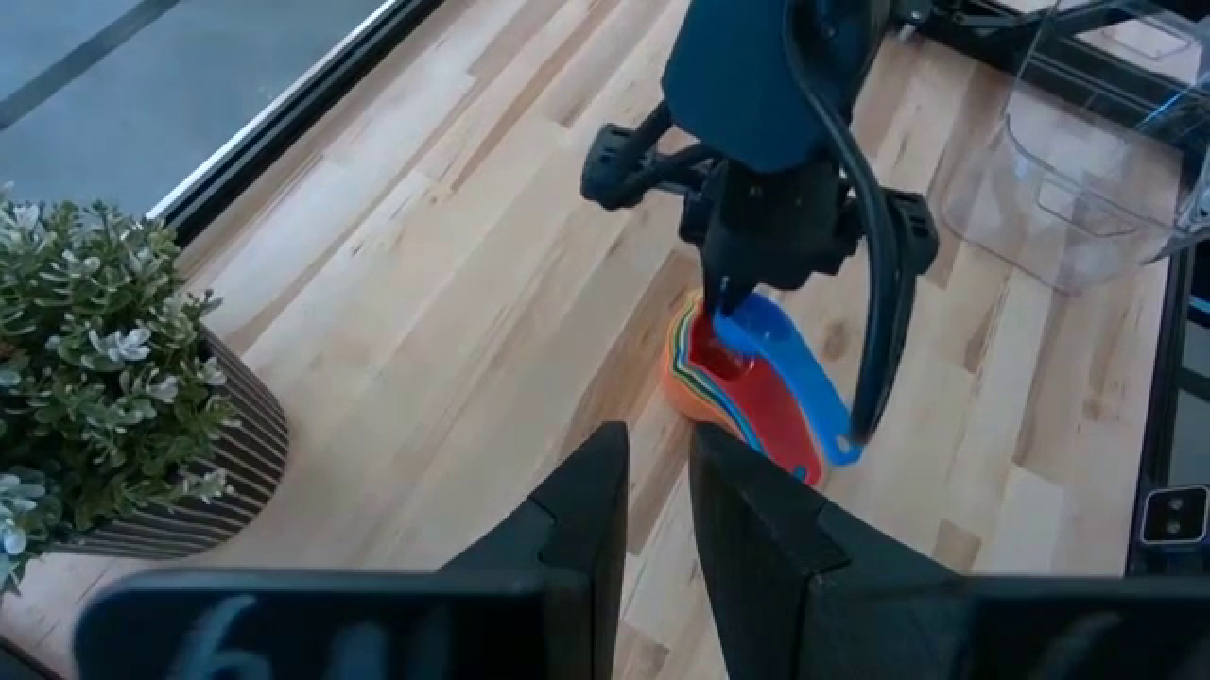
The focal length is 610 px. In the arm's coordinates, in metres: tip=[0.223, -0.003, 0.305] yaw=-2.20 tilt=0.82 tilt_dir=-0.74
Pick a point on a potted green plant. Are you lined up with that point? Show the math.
Potted green plant: at (144, 444)
Spot straight below the gripper: (569, 596)
Error right in the picture ≈ -0.188 m
Error up in the picture ≈ 0.045 m
Picture right, in the arm's axes = (cos(yaw), sin(yaw)) = (cos(-2.20), sin(-2.20)) = (-0.589, -0.808)
Picture up, in the arm's axes = (-sin(yaw), cos(yaw)) = (0.808, -0.589)
Move = error right * picture right + error up * picture up = -0.188 * (-0.589, -0.808) + 0.045 * (0.808, -0.589) = (0.147, 0.125) m
Goal = tip + move = (0.223, -0.003) + (0.147, 0.125) = (0.370, 0.122) m
Distance to move = sqrt(0.147^2 + 0.125^2) = 0.193 m
Lined up (within 0.02 m)? 0.193 >= 0.02, so no
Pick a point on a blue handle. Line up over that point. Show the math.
Blue handle: at (759, 331)
Spot straight below the gripper: (569, 596)
Error right in the picture ≈ 0.104 m
Error up in the picture ≈ 0.139 m
Picture right, in the arm's axes = (cos(yaw), sin(yaw)) = (cos(-2.20), sin(-2.20)) = (-0.589, -0.808)
Picture up, in the arm's axes = (-sin(yaw), cos(yaw)) = (0.808, -0.589)
Move = error right * picture right + error up * picture up = 0.104 * (-0.589, -0.808) + 0.139 * (0.808, -0.589) = (0.051, -0.166) m
Goal = tip + move = (0.223, -0.003) + (0.051, -0.166) = (0.274, -0.169) m
Distance to move = sqrt(0.051^2 + (-0.166)^2) = 0.174 m
Lined up already (within 0.02 m)? 0.174 >= 0.02, so no
